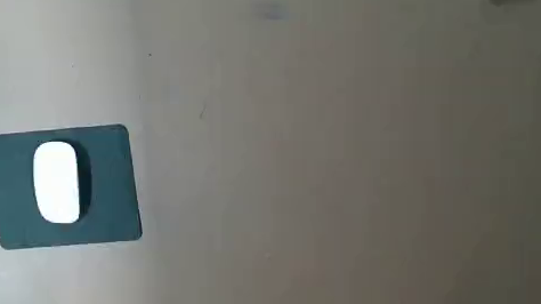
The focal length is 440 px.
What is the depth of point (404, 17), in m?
0.56
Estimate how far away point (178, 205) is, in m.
0.62
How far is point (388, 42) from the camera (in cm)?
56.9
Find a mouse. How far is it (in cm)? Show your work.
Pixel: (57, 180)
Edges: (56, 142), (56, 222)
Span in the image = 222 - 142 = 80 px
Physical span ≈ 11.0 cm
Distance = focal length * physical span / span in the image = 440 * 11.0 / 80 = 60.5 cm
